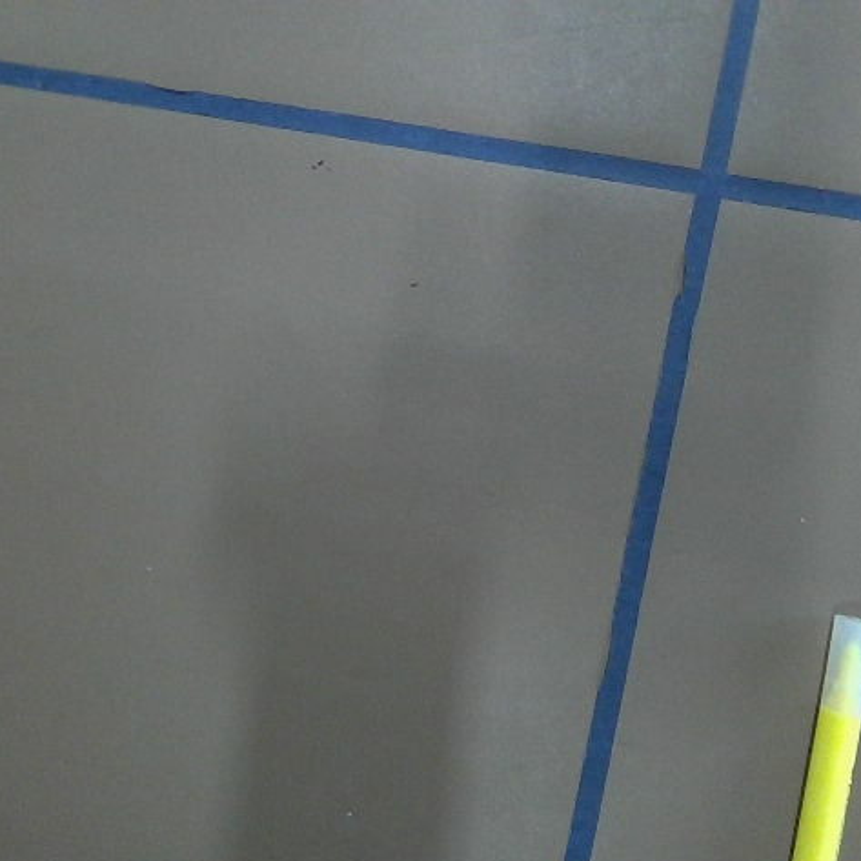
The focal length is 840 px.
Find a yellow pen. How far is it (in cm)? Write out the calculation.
Pixel: (854, 636)
Opposite edges: (811, 743), (856, 751)
Size in pixels = sqrt((856 - 811)^2 + (751 - 743)^2) = 46 px
Actual size: about 1.7 cm
Distance from the camera = focal length * actual size / size in pixels = 840 * 1.7 / 46 = 31.0 cm
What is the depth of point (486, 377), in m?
0.343
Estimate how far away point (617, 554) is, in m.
0.337
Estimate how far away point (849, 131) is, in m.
0.331
